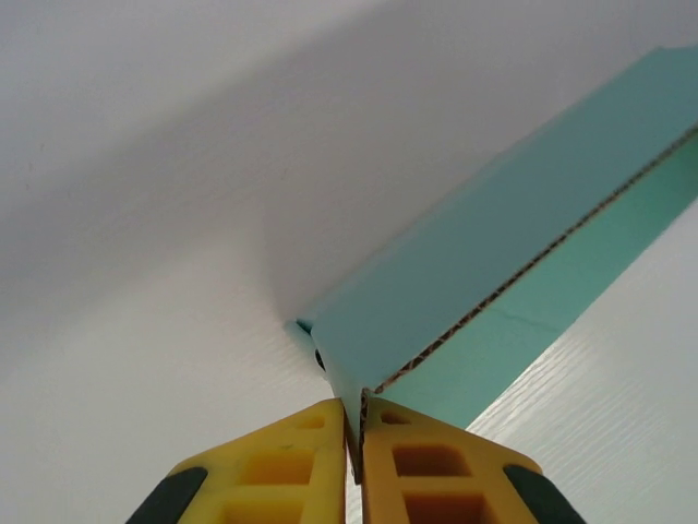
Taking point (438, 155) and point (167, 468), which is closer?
point (167, 468)

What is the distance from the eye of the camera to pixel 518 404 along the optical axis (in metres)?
0.23

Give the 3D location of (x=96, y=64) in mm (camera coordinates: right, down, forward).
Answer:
(-117, -92, 198)

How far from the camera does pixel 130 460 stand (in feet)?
0.64

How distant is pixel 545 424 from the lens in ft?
0.75

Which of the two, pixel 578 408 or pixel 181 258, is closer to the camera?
pixel 181 258

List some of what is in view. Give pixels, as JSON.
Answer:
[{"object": "card", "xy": [491, 262]}]

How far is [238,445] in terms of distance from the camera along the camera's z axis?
7.0 centimetres

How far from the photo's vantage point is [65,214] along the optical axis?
19.4 cm

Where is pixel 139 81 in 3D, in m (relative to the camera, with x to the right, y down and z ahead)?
(-0.098, -0.086, 0.201)

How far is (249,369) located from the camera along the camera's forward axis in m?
0.21

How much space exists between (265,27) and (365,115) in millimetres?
66

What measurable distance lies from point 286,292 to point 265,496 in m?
0.15

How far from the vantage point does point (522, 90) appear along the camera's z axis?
236mm

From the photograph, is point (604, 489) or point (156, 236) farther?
point (604, 489)

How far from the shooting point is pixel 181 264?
202 mm

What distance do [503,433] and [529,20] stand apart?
0.23 meters

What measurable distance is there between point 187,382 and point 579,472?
0.21m
